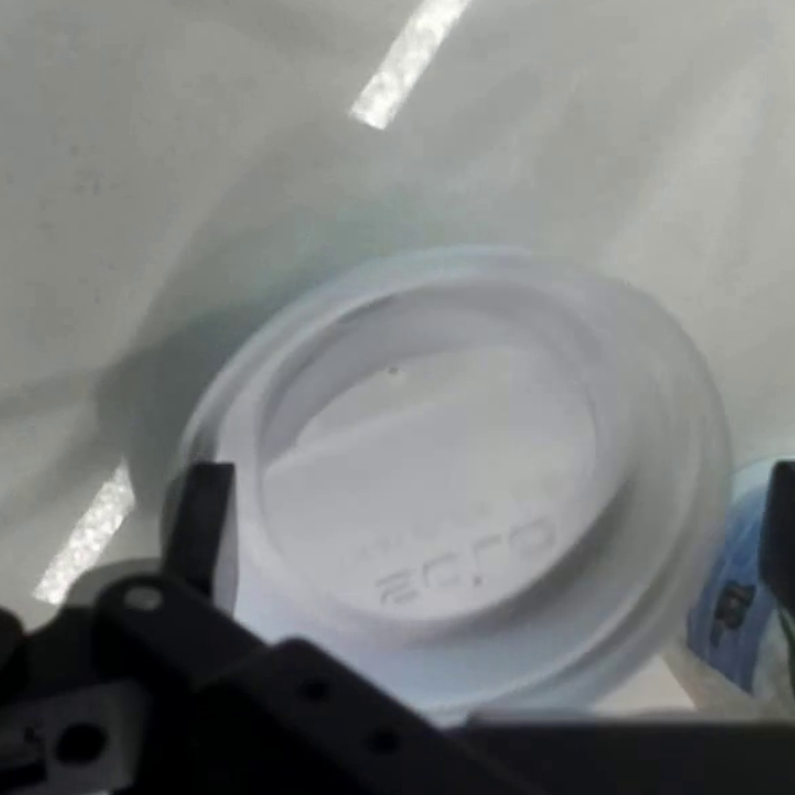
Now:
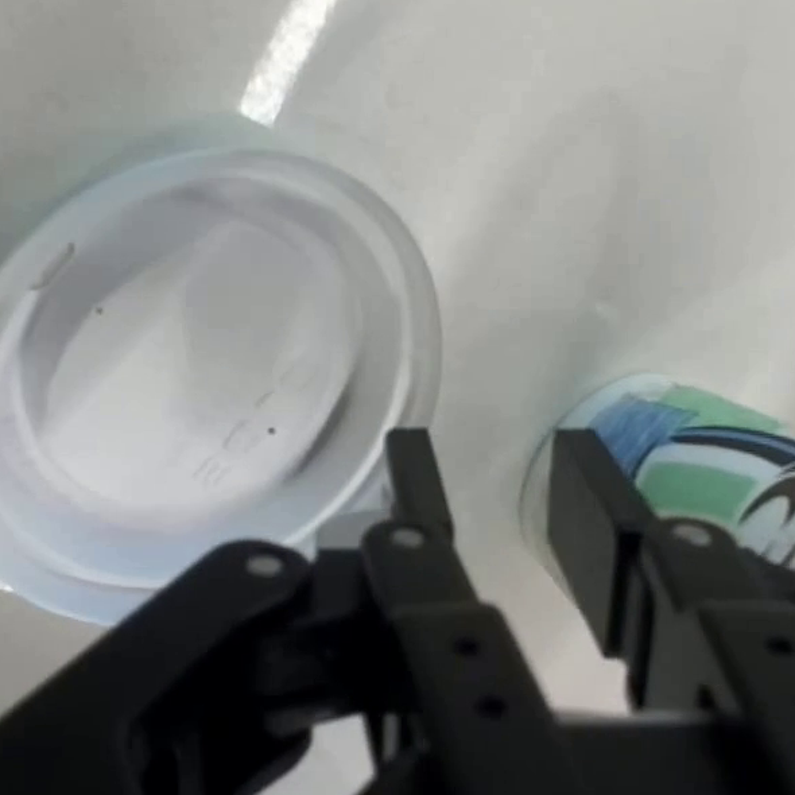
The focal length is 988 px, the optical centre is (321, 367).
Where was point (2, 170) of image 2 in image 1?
[139, 161]
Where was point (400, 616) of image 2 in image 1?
on the gripper
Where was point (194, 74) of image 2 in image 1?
[360, 76]
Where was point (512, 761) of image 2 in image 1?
on the gripper
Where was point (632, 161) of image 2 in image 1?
out of view
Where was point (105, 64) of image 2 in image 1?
[266, 54]
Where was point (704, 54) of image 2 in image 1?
out of view
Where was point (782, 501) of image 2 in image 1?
out of view
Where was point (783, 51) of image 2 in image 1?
out of view
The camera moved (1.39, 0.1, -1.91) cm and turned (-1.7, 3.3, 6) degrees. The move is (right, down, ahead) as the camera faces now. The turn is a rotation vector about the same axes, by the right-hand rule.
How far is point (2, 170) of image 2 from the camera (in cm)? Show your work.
Match in image 1: (139, 161)
Lens distortion: small
Without the rotation = (139, 161) rotated by (1.7, -3.3, -6) degrees = (56, 151)
Disparity in x = 56 - 2 = 54 px
Pixels from centre = 56 - 321 = -265 px
Depth = (focal length × move right - pixels from centre × move ahead) / disparity = (988 × 1.39 - (-265) × (-1.91)) / 54 = (1373.32 - 506.15) / 54 = 867.17 / 54 = 16.1 cm
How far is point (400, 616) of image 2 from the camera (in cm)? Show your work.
Match in image 1: it moves with the camera, so can't triangulate
Depth by eye ≈ 10.3 cm
